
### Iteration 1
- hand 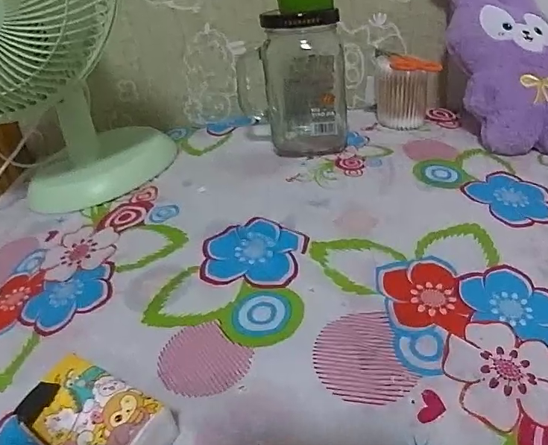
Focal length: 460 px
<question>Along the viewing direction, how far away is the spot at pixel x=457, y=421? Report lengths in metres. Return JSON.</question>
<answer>{"result_m": 0.184}</answer>
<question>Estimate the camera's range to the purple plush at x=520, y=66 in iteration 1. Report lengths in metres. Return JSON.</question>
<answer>{"result_m": 0.399}</answer>
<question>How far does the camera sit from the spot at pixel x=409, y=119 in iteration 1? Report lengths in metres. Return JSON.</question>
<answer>{"result_m": 0.484}</answer>

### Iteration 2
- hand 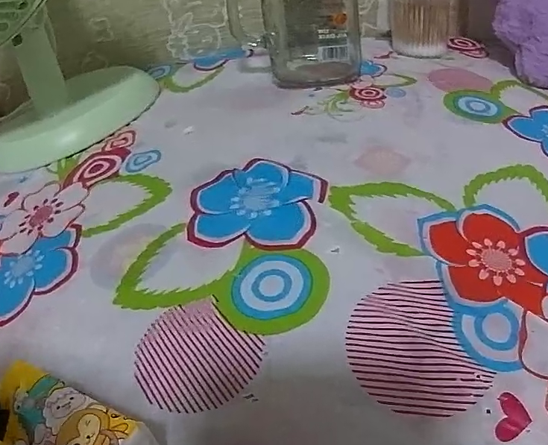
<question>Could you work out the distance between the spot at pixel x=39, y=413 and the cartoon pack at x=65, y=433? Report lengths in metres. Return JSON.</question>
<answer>{"result_m": 0.015}</answer>
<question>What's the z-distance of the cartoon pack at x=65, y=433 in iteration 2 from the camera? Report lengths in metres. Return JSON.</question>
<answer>{"result_m": 0.124}</answer>
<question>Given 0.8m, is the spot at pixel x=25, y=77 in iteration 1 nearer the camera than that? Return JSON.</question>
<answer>{"result": true}</answer>
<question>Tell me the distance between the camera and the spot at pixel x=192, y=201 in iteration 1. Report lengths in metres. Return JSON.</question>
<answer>{"result_m": 0.390}</answer>
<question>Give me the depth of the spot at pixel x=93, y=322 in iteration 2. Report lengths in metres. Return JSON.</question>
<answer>{"result_m": 0.195}</answer>
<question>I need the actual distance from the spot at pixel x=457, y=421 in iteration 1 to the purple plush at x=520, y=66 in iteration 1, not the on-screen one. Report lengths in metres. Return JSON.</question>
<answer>{"result_m": 0.370}</answer>
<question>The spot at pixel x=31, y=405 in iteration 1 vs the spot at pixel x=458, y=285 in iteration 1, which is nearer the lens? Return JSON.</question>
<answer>{"result": "spot at pixel x=31, y=405 in iteration 1"}</answer>
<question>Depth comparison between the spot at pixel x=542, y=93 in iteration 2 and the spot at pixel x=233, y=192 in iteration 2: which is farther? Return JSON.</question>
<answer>{"result": "spot at pixel x=542, y=93 in iteration 2"}</answer>
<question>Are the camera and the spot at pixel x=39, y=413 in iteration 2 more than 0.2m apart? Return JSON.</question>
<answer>{"result": false}</answer>
